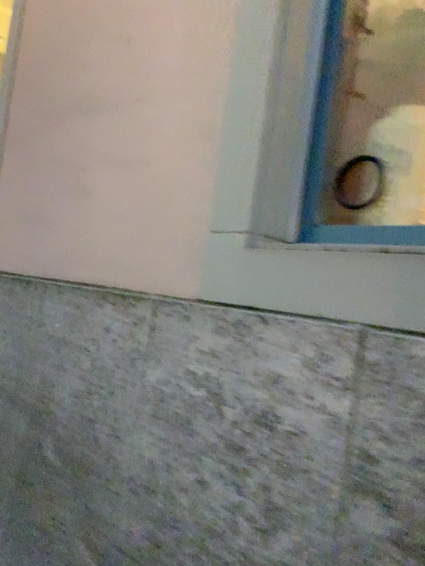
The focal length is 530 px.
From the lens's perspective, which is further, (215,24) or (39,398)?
(39,398)

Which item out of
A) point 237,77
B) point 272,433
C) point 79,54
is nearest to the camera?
point 272,433

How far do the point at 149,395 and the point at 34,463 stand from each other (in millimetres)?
610

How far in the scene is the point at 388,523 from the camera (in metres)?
0.91

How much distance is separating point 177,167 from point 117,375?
602mm

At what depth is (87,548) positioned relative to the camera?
4.85ft

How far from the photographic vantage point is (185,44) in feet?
4.89

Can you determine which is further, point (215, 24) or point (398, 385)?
point (215, 24)

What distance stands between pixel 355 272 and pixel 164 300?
0.55m

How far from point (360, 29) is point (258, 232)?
0.62 meters

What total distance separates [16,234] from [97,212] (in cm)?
56

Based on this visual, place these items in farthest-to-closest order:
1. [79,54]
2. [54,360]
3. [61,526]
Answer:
[79,54]
[54,360]
[61,526]

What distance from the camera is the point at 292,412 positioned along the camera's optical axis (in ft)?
3.52

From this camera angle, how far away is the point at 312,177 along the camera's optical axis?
4.35 ft

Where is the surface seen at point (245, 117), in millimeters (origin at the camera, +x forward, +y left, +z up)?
(1301, -81, 411)

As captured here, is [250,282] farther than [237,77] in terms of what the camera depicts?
No

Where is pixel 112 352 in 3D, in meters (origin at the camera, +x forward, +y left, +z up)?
(1.52, 0.28, -0.20)

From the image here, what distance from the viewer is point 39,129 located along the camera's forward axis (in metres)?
2.06

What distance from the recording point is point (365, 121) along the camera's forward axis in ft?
4.40

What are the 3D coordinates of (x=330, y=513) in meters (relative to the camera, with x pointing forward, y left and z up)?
(0.99, -0.22, -0.42)

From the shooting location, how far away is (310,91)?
1336 mm

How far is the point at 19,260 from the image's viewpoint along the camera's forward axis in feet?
6.73

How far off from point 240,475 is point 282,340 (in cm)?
31
